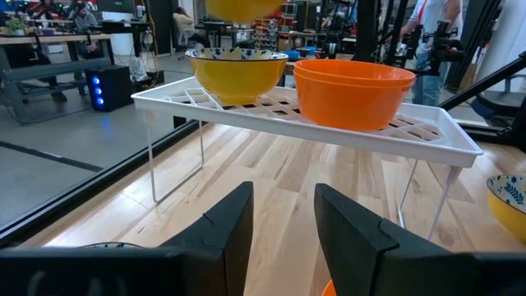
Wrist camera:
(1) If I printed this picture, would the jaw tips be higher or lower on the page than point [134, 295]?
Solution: The jaw tips are higher in the picture.
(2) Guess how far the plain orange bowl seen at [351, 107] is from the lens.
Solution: Estimated at 240 mm.
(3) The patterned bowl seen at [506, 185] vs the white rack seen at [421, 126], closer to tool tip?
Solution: Looks like the white rack.
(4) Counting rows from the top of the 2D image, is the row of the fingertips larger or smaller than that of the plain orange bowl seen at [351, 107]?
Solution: The row number is larger for the fingertips.
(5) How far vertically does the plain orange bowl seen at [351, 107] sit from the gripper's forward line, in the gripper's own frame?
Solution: 10 mm up in the tool frame.
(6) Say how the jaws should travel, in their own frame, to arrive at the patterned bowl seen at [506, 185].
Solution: It's 339 mm right, 122 mm down and 247 mm forward in the gripper's frame.
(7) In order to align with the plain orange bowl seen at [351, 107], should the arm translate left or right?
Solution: Right!
